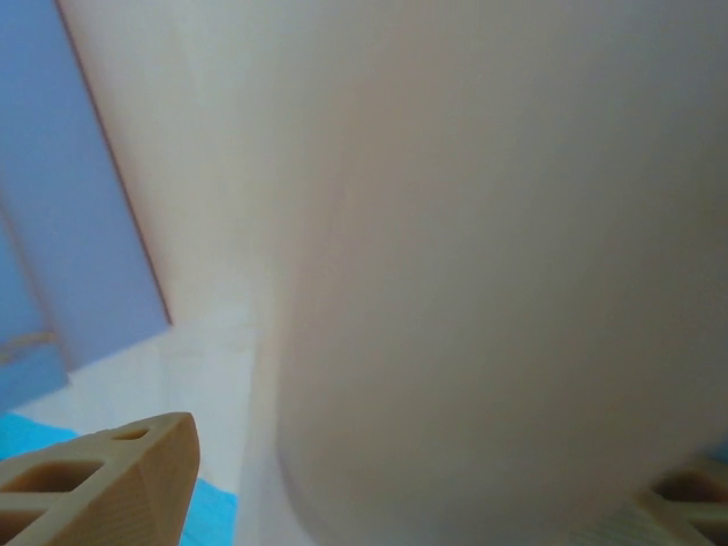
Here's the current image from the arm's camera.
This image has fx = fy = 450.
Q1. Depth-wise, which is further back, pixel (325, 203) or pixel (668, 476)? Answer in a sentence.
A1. Seen from the camera, of pixel (325, 203) and pixel (668, 476) the further one is pixel (325, 203).

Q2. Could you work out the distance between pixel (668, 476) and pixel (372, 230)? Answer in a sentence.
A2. Between pixel (668, 476) and pixel (372, 230), the distance is 6.9 cm.

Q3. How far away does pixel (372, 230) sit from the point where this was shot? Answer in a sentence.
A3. The range from the camera to pixel (372, 230) is 10.0 cm.

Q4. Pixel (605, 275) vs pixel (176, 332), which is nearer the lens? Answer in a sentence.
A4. Comparing pixel (605, 275) and pixel (176, 332), the smaller distance from the camera belongs to pixel (605, 275).

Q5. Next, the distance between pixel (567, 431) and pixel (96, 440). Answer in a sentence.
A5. The 3D distance between pixel (567, 431) and pixel (96, 440) comes to 8.4 cm.

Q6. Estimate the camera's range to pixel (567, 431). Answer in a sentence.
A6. The distance between the lens and pixel (567, 431) is 8.3 cm.

